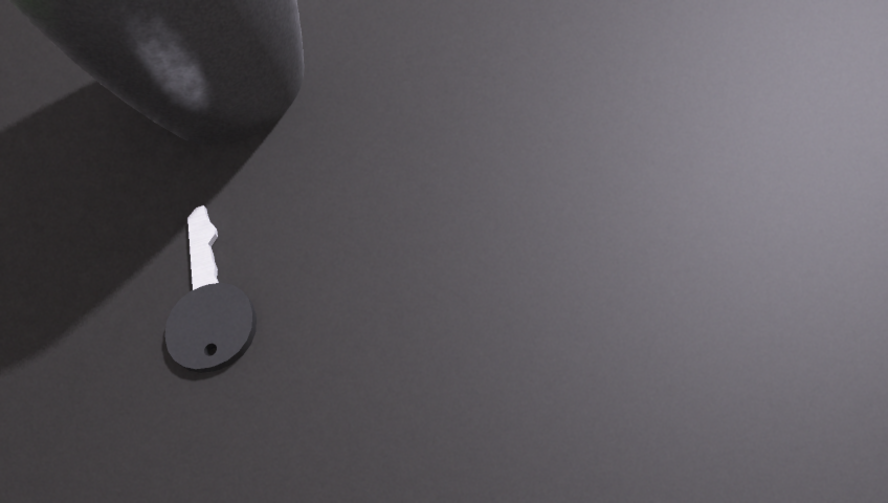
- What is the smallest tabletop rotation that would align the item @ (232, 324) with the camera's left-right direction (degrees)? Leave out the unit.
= 69
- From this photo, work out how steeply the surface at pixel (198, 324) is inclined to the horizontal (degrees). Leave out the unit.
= 0
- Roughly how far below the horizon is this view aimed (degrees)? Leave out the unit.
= 60
